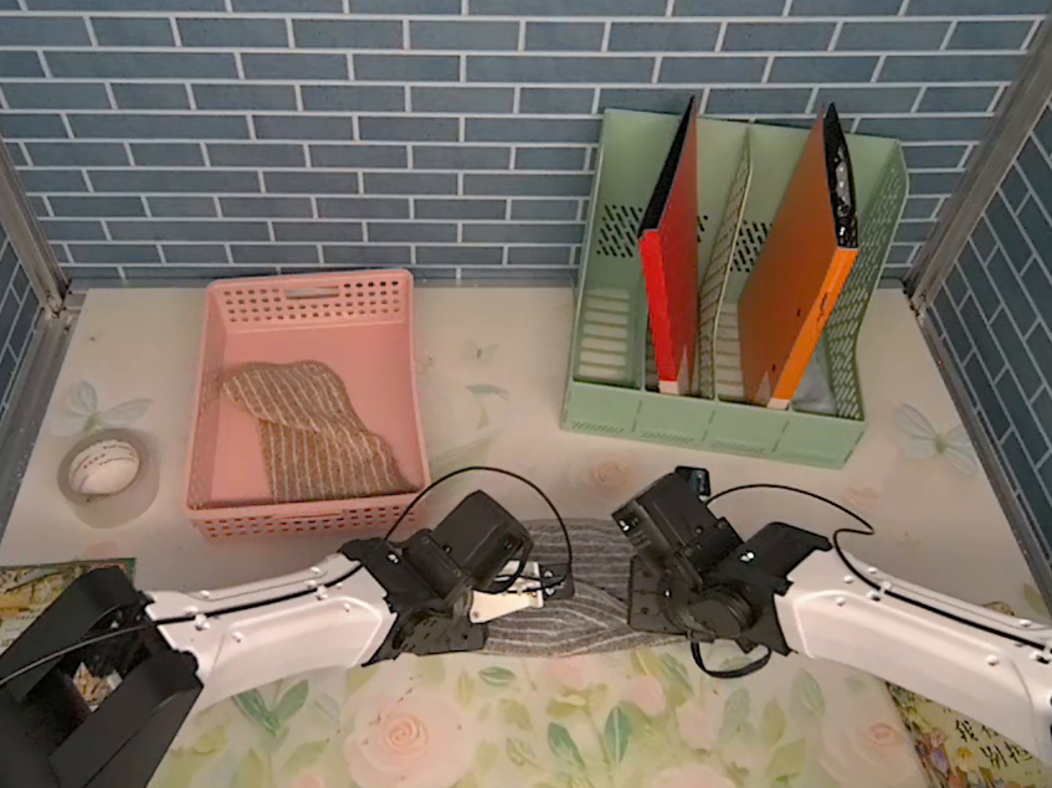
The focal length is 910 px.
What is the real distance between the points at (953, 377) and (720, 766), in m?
0.653
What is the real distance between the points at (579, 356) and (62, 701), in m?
0.787
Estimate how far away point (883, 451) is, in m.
1.080
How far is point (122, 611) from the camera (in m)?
0.479
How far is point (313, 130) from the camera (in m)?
1.077
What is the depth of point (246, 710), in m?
0.875
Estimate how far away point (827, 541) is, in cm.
62.5
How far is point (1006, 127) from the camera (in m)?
1.054
